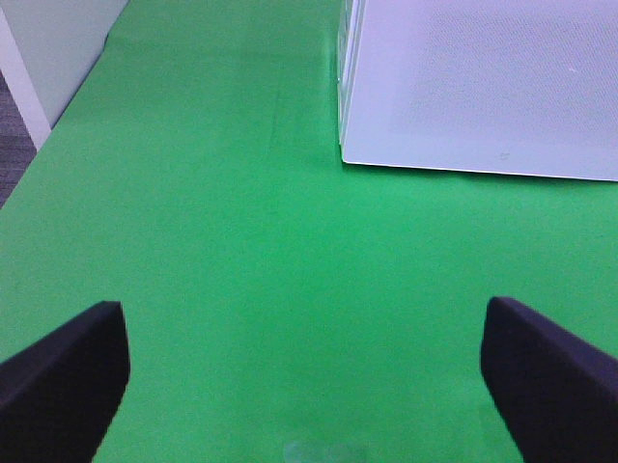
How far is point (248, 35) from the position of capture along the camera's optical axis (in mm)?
706

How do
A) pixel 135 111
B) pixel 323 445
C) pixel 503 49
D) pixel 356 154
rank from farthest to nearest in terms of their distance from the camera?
pixel 135 111 → pixel 356 154 → pixel 503 49 → pixel 323 445

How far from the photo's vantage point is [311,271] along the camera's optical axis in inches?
16.74

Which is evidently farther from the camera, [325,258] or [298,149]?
[298,149]

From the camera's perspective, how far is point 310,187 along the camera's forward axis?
49.6 cm

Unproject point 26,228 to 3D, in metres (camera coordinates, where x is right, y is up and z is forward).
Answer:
(-0.259, -0.016, 0.444)

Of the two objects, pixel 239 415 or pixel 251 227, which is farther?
pixel 251 227

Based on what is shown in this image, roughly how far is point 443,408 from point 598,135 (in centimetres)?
31.0

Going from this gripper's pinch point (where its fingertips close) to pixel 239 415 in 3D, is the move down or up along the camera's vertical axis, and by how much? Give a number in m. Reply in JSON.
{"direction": "down", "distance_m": 0.113}

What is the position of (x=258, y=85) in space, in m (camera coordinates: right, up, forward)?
(-0.064, 0.163, 0.620)

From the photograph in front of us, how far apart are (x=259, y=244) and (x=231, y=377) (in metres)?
0.127

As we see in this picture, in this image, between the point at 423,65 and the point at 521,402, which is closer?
the point at 521,402

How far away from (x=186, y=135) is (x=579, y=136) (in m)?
0.412

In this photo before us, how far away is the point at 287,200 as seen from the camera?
0.483m

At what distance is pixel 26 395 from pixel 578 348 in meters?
0.100

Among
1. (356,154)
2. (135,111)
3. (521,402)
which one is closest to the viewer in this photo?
(521,402)

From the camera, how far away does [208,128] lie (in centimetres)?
55.6

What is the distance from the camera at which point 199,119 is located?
0.567 meters

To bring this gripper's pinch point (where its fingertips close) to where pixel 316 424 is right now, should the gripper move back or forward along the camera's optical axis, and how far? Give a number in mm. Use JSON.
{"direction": "forward", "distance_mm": 216}

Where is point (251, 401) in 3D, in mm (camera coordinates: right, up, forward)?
(-40, -138, 345)

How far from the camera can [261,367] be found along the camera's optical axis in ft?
1.189

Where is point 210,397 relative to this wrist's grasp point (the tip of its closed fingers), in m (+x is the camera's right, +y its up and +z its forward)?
(-0.070, -0.104, 0.225)

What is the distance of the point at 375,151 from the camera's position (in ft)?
1.606

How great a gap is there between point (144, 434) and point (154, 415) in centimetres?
1.3

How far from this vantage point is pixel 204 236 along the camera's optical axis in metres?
0.446

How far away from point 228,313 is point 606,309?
32.1cm

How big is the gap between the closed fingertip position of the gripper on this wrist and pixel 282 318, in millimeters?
278
